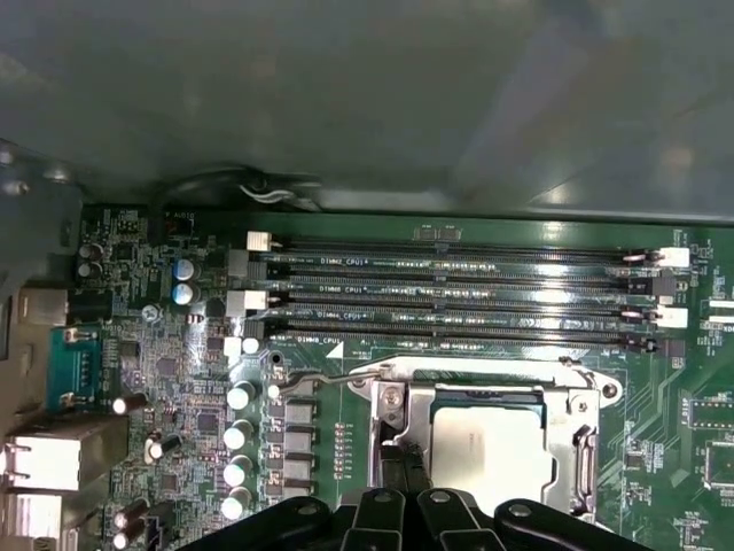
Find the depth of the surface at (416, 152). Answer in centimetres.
11.3

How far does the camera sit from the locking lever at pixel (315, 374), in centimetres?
17.2

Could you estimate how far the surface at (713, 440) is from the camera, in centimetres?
16.8

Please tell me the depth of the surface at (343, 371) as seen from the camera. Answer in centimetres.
17.3

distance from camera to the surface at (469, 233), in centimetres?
17.1

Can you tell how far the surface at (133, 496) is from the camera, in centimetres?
17.6

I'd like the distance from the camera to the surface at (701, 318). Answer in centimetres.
16.9

